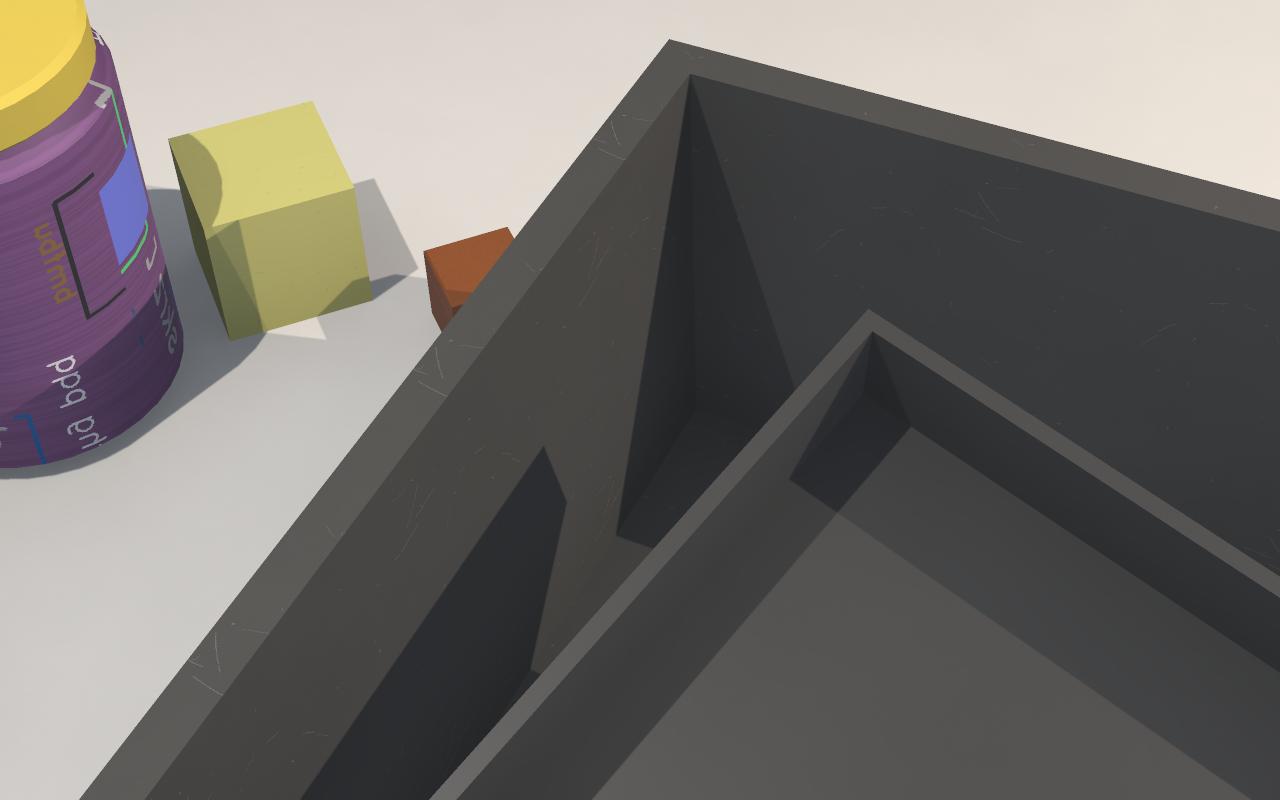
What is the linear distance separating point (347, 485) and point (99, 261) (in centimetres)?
16.5

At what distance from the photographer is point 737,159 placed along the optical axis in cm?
52.9

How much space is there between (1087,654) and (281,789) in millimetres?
169

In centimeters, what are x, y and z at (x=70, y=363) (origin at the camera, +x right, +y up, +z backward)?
(-15.2, 1.0, -57.0)

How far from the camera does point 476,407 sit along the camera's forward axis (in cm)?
45.8

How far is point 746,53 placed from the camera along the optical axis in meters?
0.72

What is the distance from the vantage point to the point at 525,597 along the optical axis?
1.707 ft

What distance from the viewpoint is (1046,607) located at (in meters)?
0.45

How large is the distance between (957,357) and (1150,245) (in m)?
0.07

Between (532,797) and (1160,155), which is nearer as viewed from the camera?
(532,797)

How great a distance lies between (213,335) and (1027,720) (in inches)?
11.56

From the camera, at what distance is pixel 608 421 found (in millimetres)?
537

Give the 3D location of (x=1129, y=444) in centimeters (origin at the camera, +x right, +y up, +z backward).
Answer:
(12.2, -1.1, -53.4)

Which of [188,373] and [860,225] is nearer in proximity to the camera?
[860,225]

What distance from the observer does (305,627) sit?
414 mm

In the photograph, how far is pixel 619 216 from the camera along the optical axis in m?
0.50

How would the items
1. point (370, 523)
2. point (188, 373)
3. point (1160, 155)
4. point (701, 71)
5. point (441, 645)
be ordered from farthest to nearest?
point (1160, 155)
point (188, 373)
point (701, 71)
point (441, 645)
point (370, 523)
